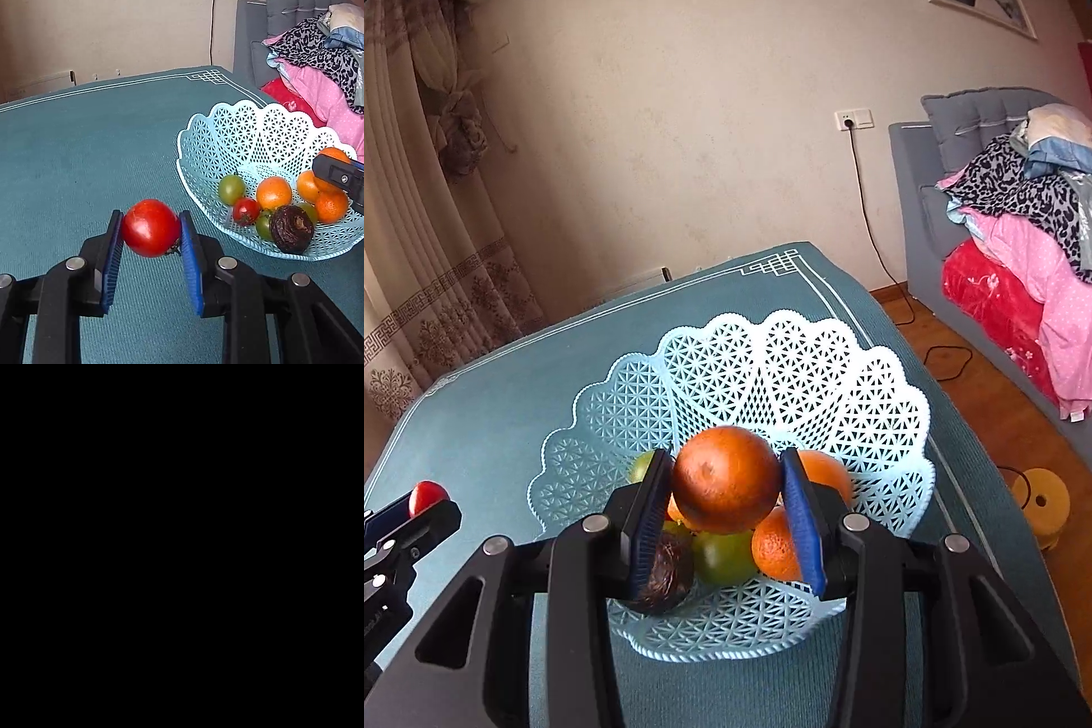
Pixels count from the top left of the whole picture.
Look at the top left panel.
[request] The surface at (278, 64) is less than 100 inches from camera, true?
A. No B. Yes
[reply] B.
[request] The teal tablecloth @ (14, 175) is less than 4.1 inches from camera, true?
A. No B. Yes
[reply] A.
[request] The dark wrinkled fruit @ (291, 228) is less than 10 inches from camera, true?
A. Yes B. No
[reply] A.
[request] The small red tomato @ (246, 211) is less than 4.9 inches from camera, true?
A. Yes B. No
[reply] B.
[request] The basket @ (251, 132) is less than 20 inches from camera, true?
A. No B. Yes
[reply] B.
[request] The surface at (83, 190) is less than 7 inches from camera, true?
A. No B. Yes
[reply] A.
